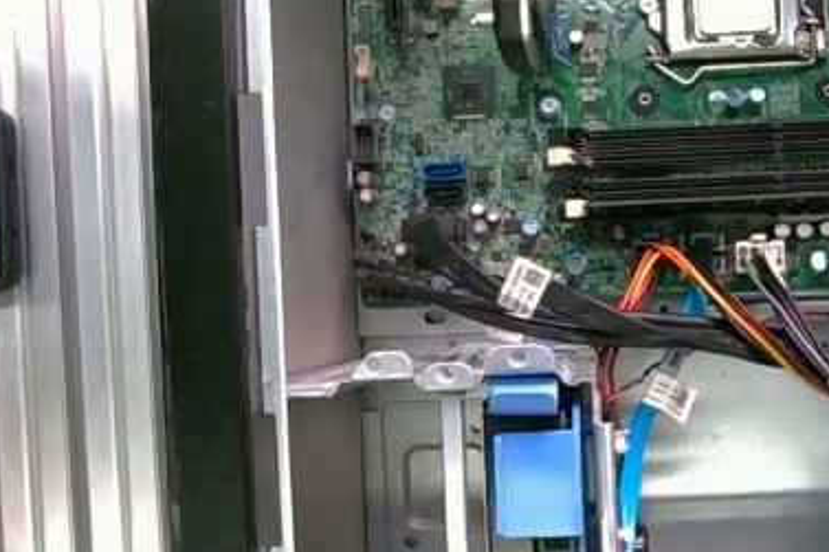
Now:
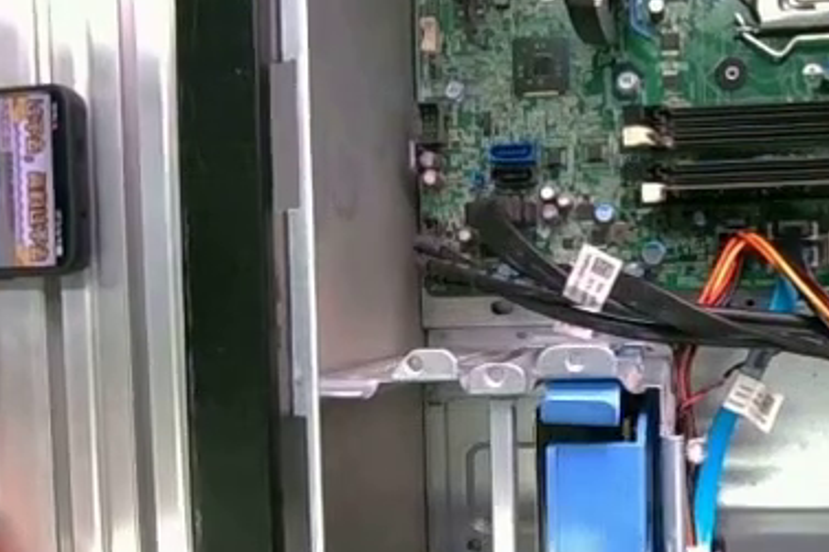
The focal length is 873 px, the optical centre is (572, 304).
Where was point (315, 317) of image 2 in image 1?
[282, 324]
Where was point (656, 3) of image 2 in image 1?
[575, 34]
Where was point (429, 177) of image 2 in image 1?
[366, 194]
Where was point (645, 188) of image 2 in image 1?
[568, 204]
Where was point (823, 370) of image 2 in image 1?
[731, 367]
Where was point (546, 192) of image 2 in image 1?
[476, 208]
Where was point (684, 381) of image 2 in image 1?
[609, 379]
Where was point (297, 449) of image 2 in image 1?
[268, 444]
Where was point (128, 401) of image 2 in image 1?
[62, 416]
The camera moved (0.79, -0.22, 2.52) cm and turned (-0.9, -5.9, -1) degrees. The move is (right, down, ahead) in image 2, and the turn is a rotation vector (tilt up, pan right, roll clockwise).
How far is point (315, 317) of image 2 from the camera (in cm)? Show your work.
In image 1: (282, 324)
Lens distortion: small
Without the rotation = (282, 324) rotated by (0.9, 5.9, 1) degrees = (379, 306)
Disparity in x = 379 − 315 = 64 px
Pixels from centre = 379 − 572 = -193 px
Depth = (focal length × move right − pixels from centre × move ahead) / disparity = (873 × 0.79 − (-193) × 2.52) / 64 = (689.67 − (-486.36)) / 64 = 1176.03 / 64 = 18.4 cm
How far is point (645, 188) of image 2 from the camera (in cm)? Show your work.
In image 1: (568, 204)
Lens distortion: small
Without the rotation = (568, 204) rotated by (0.9, 5.9, 1) degrees = (660, 190)
Disparity in x = 660 − 645 = 15 px
Pixels from centre = 660 − 572 = 88 px
Depth = (focal length × move right − pixels from centre × move ahead) / disparity = (873 × 0.79 − 88 × 2.52) / 15 = (689.67 − 221.76) / 15 = 467.91 / 15 = 31.2 cm
